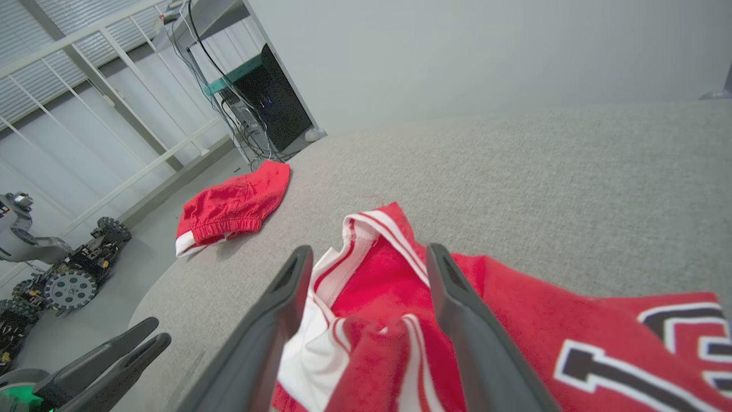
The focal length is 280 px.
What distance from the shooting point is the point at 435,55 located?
1.947ft

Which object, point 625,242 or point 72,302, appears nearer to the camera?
point 625,242

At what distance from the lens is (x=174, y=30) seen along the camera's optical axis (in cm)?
120.8

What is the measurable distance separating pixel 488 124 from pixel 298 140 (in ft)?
4.74

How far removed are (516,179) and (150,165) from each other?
7.570 ft

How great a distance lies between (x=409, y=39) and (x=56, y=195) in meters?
2.17

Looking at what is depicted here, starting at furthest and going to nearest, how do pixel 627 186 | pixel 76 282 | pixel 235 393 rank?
1. pixel 76 282
2. pixel 627 186
3. pixel 235 393

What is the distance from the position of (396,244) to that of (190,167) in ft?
7.47

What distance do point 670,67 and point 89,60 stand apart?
2.46m

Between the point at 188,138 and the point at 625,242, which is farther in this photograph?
the point at 188,138

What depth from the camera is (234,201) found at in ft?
1.16

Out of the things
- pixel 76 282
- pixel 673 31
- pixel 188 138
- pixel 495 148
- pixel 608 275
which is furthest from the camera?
pixel 188 138

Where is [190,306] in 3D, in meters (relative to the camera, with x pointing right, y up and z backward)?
(-0.198, -0.089, -0.315)

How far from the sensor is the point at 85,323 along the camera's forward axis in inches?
48.42

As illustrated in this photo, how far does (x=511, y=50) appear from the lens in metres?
0.51

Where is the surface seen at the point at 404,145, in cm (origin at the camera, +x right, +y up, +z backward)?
(4.9, 10.7, -36.8)

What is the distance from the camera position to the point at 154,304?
37.4 cm

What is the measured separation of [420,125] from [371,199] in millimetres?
183

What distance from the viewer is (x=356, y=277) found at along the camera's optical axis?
17.8cm

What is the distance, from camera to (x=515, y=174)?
0.755ft

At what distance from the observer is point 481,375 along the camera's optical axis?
0.06 meters

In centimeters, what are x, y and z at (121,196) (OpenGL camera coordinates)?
(-160.6, 20.6, -181.8)

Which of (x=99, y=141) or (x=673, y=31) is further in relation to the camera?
(x=99, y=141)
